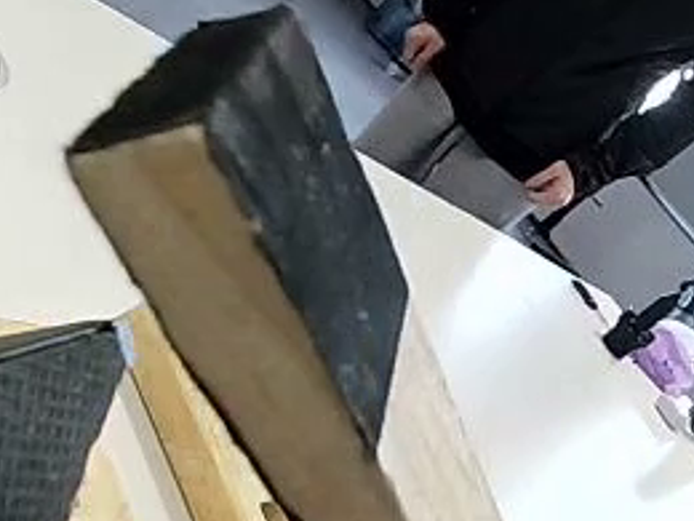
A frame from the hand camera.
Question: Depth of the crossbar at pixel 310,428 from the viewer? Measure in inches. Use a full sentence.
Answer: From the lens, the crossbar at pixel 310,428 is about 2.7 inches away.

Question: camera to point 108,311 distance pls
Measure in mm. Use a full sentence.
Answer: Point 108,311 sits 368 millimeters from the camera.

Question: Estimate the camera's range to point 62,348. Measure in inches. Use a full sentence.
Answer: The z-distance from the camera to point 62,348 is 3.5 inches.

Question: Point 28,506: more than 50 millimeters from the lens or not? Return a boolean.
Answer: true

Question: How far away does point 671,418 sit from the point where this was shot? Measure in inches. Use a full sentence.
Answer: Point 671,418 has a depth from the camera of 44.8 inches.

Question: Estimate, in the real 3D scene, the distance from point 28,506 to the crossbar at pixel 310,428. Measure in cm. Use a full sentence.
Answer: Point 28,506 and the crossbar at pixel 310,428 sit about 2.9 centimeters from each other.

